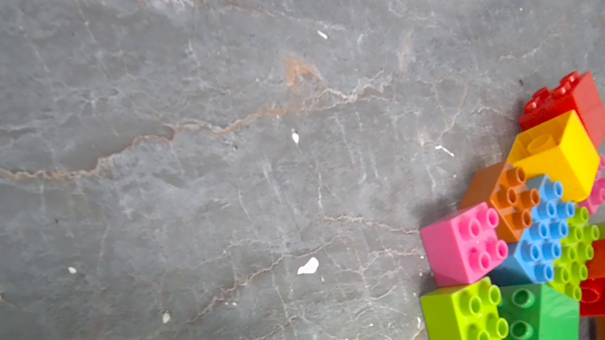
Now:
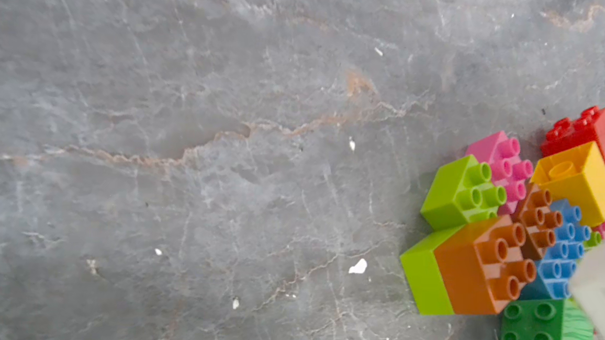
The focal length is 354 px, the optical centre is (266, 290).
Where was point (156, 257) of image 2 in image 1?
[70, 276]
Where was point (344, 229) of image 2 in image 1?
[290, 228]
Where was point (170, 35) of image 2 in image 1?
[75, 39]
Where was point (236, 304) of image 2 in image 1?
[166, 317]
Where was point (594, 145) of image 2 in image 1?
[573, 115]
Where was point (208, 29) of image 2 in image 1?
[118, 28]
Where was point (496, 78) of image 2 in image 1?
[464, 51]
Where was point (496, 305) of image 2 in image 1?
moved
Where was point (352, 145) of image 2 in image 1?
[295, 138]
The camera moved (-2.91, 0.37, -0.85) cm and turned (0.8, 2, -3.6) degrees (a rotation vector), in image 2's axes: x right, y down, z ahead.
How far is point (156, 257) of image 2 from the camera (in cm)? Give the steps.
Same point in image 1: (70, 276)
Lens distortion: small
Without the rotation = (70, 276) rotated by (-0.8, -2, 3.6) degrees = (55, 268)
Shift in x = 55 - 156 = -101 px
Pixels from centre = 55 - 266 = -211 px
Depth = (focal length * move right - pixels from centre * move ahead) / shift = (354 * (-2.91) - (-211) * (-0.85)) / (-101) = (-1030.14 - 179.35) / (-101) = -1209.49 / (-101) = 12.0 cm
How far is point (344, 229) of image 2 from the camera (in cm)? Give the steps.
Same point in image 1: (290, 228)
Lens distortion: small
Without the rotation = (290, 228) rotated by (-0.8, -2, 3.6) degrees = (281, 234)
Shift in x = 281 - 344 = -63 px
Pixels from centre = 281 - 266 = 15 px
Depth = (focal length * move right - pixels from centre * move ahead) / shift = (354 * (-2.91) - 15 * (-0.85)) / (-63) = (-1030.14 - (-12.75)) / (-63) = -1017.39 / (-63) = 16.1 cm
